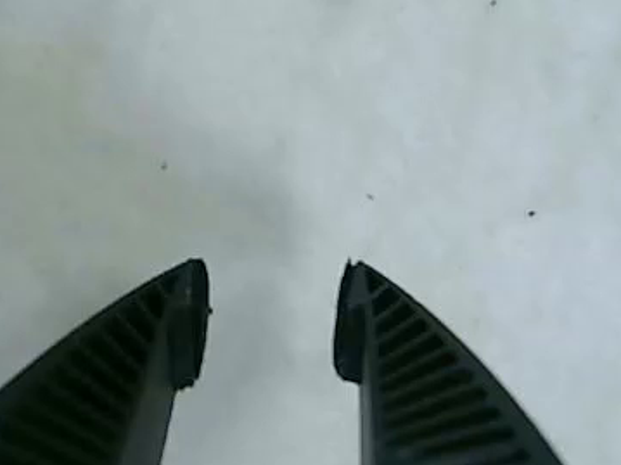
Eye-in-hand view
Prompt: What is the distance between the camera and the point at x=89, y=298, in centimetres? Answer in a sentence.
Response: The camera sees the point at x=89, y=298 at a depth of 17.8 centimetres.

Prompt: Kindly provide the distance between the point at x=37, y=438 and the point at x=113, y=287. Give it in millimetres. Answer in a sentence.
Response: A straight line from the point at x=37, y=438 to the point at x=113, y=287 would be 90 millimetres long.

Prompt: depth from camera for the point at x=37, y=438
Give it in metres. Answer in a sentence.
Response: The z-distance from the camera to the point at x=37, y=438 is 0.091 metres.

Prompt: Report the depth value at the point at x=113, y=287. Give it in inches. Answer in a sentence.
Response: The point at x=113, y=287 appears at a camera distance of 7.0 inches.

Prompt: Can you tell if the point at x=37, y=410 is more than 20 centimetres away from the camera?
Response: nope

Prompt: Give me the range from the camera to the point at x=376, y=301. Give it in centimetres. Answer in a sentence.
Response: The z-distance from the camera to the point at x=376, y=301 is 13.1 centimetres.

